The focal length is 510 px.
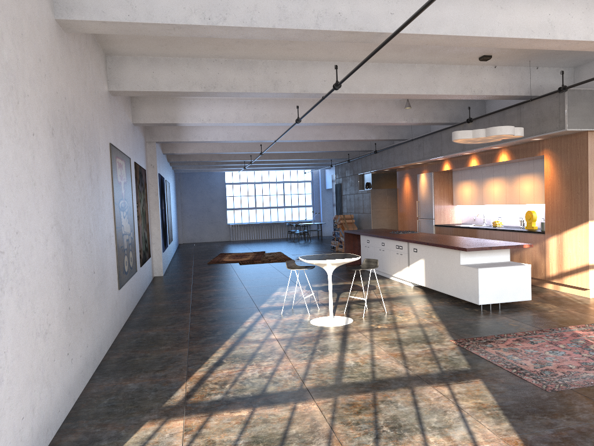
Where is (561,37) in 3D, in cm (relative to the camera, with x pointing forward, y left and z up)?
(584, -275, 224)

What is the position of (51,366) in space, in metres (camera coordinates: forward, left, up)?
(3.99, 2.08, -1.02)

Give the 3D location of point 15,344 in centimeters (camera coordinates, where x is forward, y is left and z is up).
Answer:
(325, 192, -70)

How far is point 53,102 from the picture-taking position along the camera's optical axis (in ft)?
14.5

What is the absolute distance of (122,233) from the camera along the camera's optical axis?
8.09 m

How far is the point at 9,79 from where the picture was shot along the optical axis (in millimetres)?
3393

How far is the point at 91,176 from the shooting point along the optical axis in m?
5.94

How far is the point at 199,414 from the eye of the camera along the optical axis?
4283mm

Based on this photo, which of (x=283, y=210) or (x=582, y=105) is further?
(x=283, y=210)

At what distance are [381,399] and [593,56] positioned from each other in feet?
23.5

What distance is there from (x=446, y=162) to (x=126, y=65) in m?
8.09

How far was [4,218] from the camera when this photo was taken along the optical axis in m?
3.18

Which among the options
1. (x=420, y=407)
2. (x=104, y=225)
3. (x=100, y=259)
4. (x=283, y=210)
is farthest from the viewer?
(x=283, y=210)

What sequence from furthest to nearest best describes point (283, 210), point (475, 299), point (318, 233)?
point (283, 210) > point (318, 233) > point (475, 299)

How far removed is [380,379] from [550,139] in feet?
20.4

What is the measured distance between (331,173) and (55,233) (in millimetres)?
22005

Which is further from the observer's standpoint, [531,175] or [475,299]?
[531,175]

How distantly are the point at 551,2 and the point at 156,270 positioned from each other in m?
10.8

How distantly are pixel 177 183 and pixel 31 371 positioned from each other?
75.4 ft

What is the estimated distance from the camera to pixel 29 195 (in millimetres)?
3674

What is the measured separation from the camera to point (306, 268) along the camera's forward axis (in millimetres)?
7988

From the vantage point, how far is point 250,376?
5.21 metres

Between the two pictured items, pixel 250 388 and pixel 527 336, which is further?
pixel 527 336
